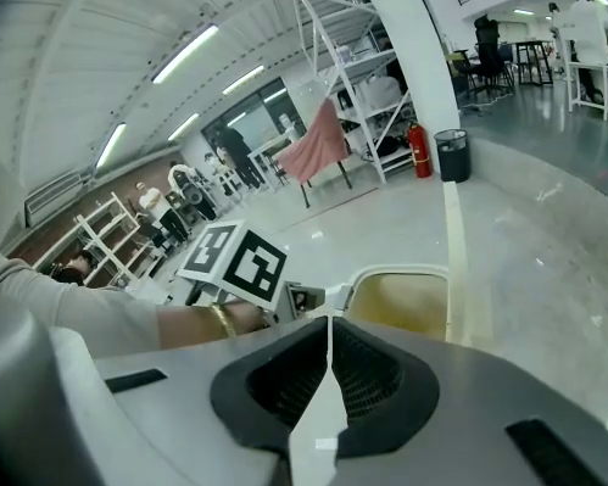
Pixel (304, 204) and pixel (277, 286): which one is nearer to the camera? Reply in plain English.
Closer: pixel (277, 286)
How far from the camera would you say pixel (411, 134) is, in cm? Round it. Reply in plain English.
Depth: 67 cm.
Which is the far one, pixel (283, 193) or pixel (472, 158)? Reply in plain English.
Pixel (283, 193), by depth.
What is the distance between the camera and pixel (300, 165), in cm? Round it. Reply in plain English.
Roughly 104 cm from the viewpoint.
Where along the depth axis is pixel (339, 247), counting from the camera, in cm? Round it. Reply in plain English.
Roughly 74 cm from the viewpoint.
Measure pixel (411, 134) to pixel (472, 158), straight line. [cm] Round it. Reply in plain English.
The distance is about 30 cm.
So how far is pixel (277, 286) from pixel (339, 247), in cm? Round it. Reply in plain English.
My estimate is 63 cm.
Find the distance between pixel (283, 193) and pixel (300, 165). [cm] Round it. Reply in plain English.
Looks like 69 cm.
